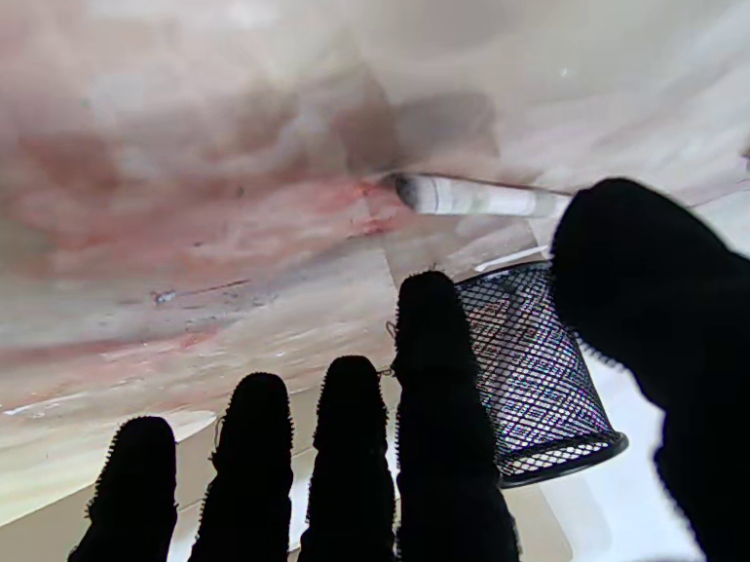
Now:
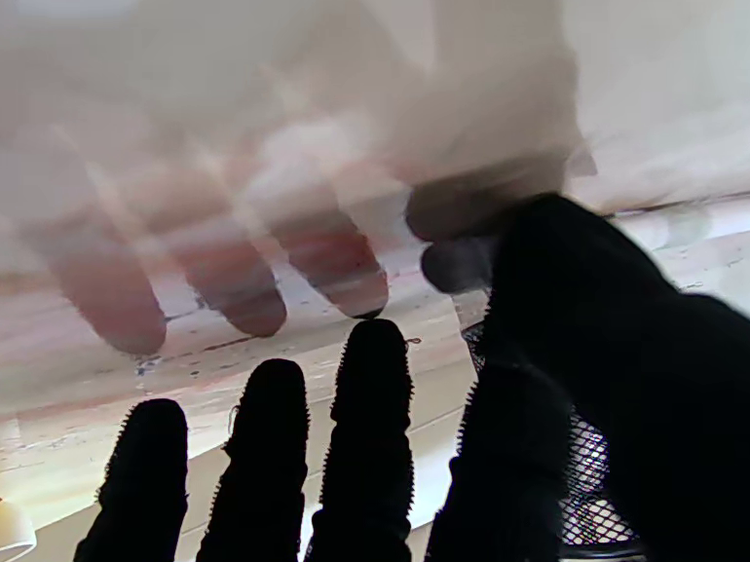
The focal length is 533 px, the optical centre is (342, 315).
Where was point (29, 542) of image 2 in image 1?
out of view
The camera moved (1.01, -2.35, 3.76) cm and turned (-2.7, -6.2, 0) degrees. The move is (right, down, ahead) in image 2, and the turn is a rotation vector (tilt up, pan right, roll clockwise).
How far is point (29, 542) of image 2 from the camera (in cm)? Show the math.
Match in image 1: out of view, so can't triangulate
Estimated depth ≈ 51.1 cm
